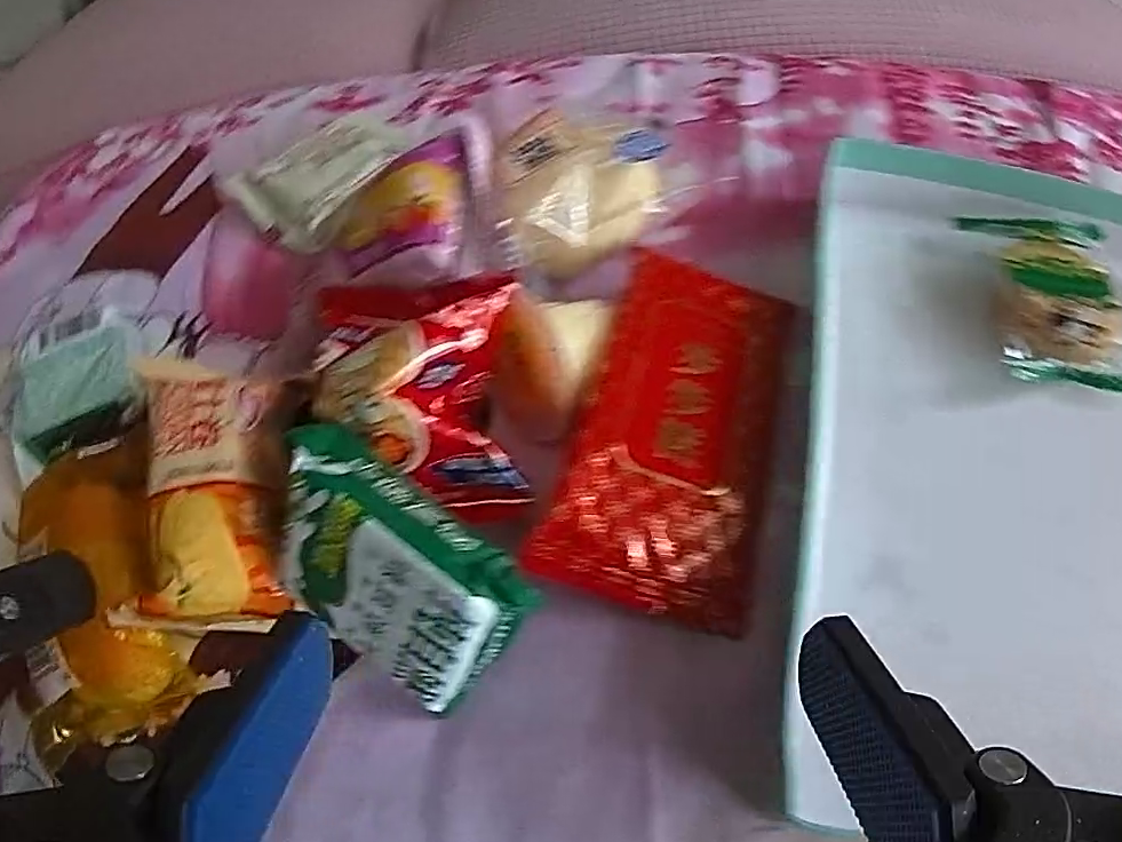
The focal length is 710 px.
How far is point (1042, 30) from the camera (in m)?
0.314
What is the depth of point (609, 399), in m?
0.190
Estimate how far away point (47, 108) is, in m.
0.504
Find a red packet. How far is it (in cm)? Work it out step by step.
Position in the image: (661, 446)
Opposite edges: (579, 409), (768, 474)
Span in the image = sqrt((768 - 579)^2 + (474 - 409)^2) = 200 px
True span ≈ 5.5 cm
Depth = focal length * true span / span in the image = 710 * 5.5 / 200 = 19.5 cm
